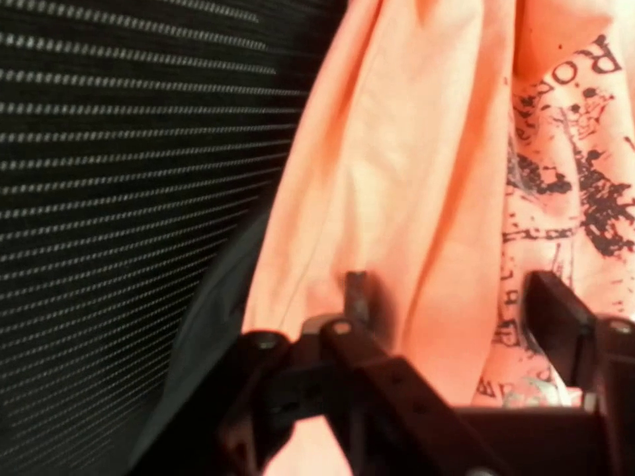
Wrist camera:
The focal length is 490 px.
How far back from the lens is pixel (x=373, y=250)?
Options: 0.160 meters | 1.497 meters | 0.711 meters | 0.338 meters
0.160 meters
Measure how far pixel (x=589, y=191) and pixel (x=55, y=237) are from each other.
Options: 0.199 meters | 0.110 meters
0.199 meters
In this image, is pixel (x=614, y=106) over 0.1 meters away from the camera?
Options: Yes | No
Yes
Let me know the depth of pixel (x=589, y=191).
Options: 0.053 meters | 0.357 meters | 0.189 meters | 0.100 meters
0.189 meters
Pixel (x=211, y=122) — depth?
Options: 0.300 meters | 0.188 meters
0.188 meters
